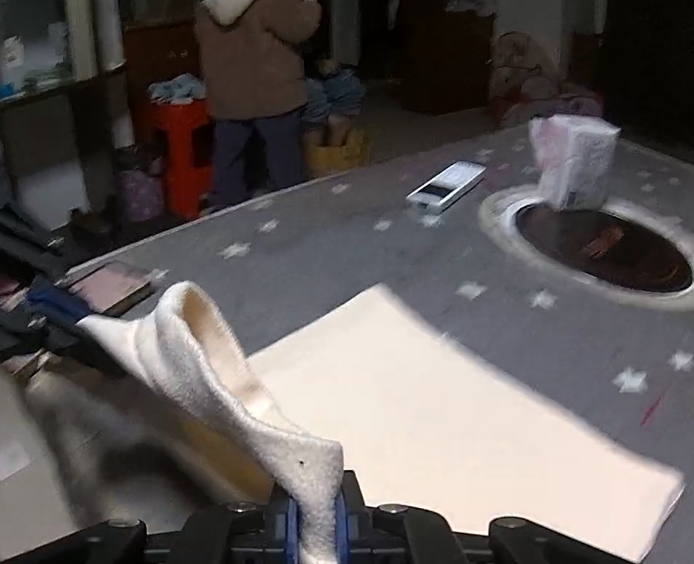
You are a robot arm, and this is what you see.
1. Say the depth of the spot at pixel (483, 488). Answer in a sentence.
The photo places the spot at pixel (483, 488) at a depth of 0.28 m.
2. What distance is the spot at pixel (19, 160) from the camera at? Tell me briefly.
The depth of the spot at pixel (19, 160) is 1.72 m.
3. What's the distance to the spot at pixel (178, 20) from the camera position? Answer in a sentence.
The spot at pixel (178, 20) appears at a camera distance of 2.15 m.
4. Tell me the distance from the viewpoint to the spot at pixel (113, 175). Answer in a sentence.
The photo places the spot at pixel (113, 175) at a depth of 1.92 m.
